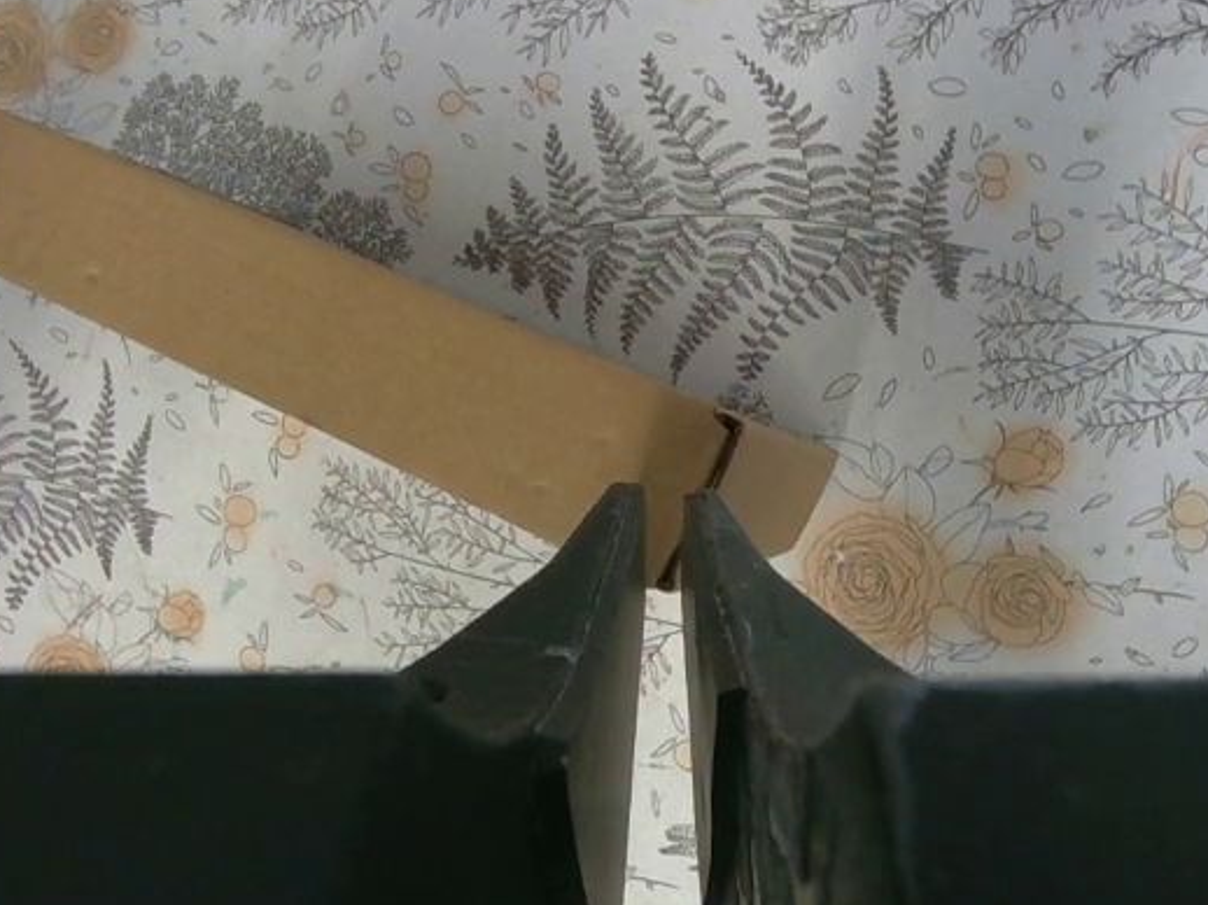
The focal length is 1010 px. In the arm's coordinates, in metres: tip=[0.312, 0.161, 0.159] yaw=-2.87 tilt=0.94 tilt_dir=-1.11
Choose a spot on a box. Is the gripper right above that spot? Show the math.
Box: pixel (474, 402)
Spot straight below the gripper: (683, 502)
Gap right in the image ~ -0.037 m
Gap up in the image ~ 0.017 m
Image right, in the arm's axes = (cos(yaw), sin(yaw)) = (cos(-2.87), sin(-2.87)) = (-0.963, -0.268)
Image up, in the arm's axes = (-sin(yaw), cos(yaw)) = (0.268, -0.963)
Move = gap right * image right + gap up * image up = -0.037 * (-0.963, -0.268) + 0.017 * (0.268, -0.963) = (0.040, -0.006) m
New position = tip + move = (0.312, 0.161) + (0.040, -0.006) = (0.352, 0.155) m
Distance to move = sqrt(0.040**2 + (-0.006)**2) = 0.040 m
Lined up (within 0.02 m)? 0.040 >= 0.02, so no
